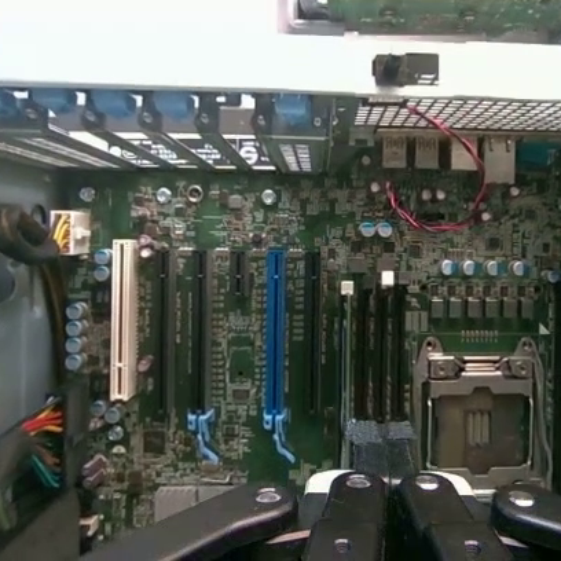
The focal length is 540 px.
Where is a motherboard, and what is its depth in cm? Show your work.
Pixel: (264, 323)
Edges: (70, 357), (553, 320)
Size in pixels = √((553 − 70)² + (357 − 320)²) = 484 px
Actual size ≈ 27.4 cm
Distance from the camera = focal length × actual size ÷ size in pixels = 540 × 27.4 ÷ 484 = 30.6 cm
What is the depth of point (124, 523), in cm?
30.2
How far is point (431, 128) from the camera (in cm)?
27.9
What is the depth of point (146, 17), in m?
0.311
